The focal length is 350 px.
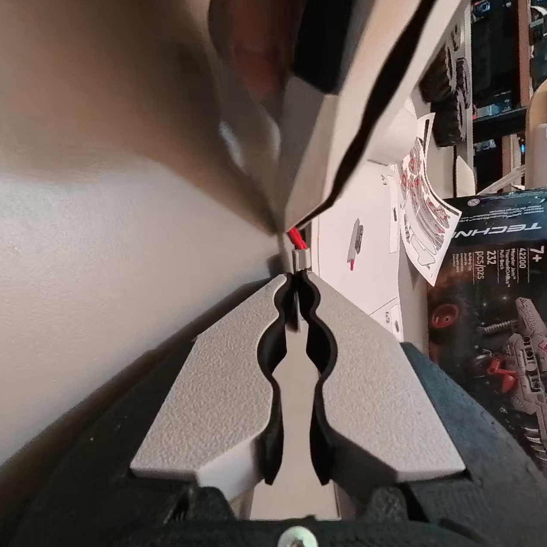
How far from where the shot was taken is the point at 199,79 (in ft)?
0.41

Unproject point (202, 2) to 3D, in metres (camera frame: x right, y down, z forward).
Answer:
(-0.023, -0.090, 0.129)

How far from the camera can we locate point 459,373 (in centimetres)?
32.3

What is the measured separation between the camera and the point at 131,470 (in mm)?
62

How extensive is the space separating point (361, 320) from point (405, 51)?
84 millimetres

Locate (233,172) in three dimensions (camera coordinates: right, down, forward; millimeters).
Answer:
(-14, -36, 135)

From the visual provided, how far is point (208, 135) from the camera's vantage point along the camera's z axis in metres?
0.13

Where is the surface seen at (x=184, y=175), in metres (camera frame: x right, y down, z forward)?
(-0.028, -0.030, 0.117)

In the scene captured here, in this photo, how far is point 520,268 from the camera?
292 millimetres

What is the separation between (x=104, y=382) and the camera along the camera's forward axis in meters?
0.09

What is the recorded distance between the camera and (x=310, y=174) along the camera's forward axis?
0.12m

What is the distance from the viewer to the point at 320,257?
0.569 ft

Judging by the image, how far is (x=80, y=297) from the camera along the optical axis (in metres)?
0.09

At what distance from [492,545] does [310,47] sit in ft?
0.35
